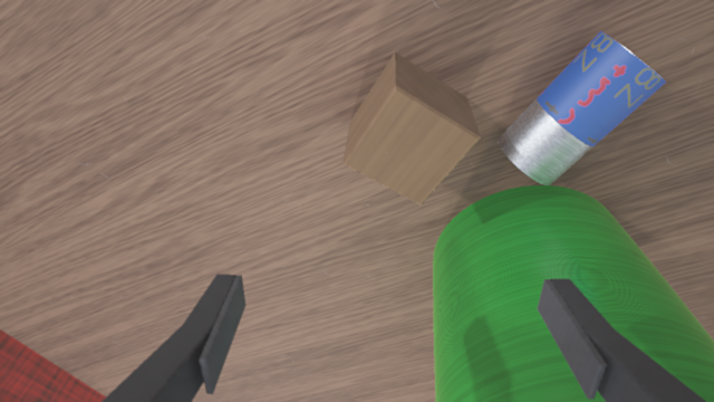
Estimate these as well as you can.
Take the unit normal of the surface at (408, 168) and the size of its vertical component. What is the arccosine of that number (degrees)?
~0 degrees.
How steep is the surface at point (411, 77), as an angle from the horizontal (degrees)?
~90 degrees.
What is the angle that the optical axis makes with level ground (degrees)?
~53 degrees.
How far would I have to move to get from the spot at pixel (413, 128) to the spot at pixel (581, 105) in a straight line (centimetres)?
~7.0 centimeters.
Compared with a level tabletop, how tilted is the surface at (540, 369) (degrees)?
~88 degrees.
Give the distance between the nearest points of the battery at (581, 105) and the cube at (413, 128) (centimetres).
~2.1 centimeters.
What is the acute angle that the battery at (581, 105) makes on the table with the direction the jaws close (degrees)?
~59 degrees.
